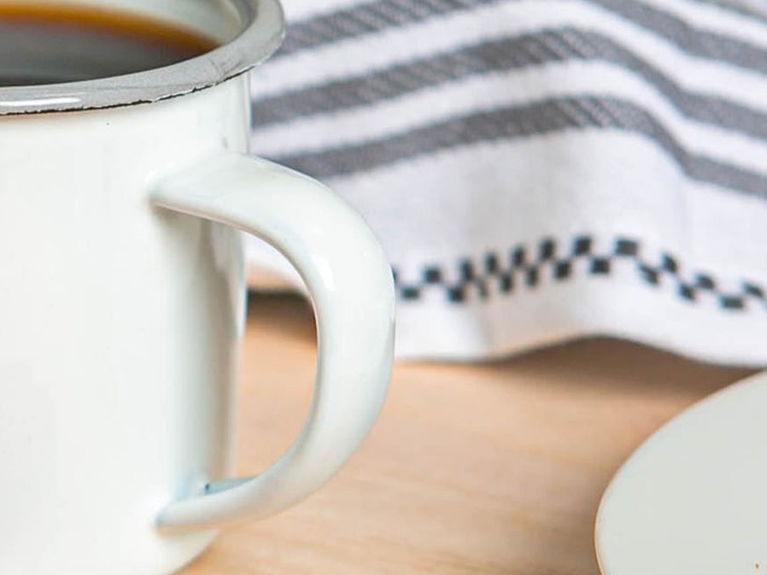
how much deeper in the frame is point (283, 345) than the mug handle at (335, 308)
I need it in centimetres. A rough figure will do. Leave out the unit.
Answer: 9
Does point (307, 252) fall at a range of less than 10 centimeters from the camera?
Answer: No
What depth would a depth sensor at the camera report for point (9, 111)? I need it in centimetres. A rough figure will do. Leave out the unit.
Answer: 26
